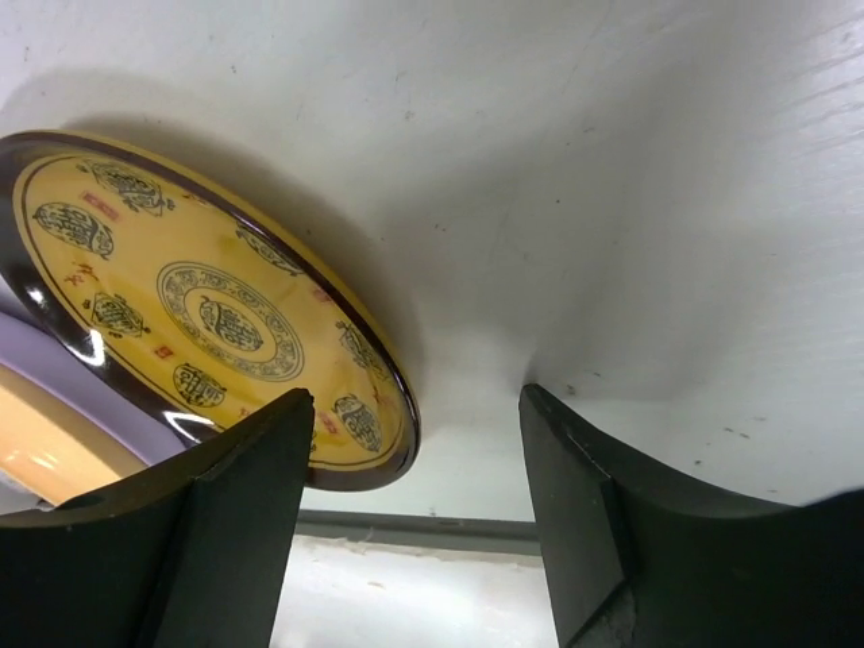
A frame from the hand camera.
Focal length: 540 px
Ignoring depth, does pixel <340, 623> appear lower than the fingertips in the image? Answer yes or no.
Yes.
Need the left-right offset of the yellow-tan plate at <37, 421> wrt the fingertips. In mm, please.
Left 163 mm.
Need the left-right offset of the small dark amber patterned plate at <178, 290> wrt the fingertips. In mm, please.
Left 77 mm.
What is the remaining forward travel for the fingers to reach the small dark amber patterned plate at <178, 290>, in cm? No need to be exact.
4 cm.
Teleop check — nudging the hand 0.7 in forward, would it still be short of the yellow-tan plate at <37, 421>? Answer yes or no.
Yes.
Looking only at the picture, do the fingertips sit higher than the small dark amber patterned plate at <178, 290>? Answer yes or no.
No.
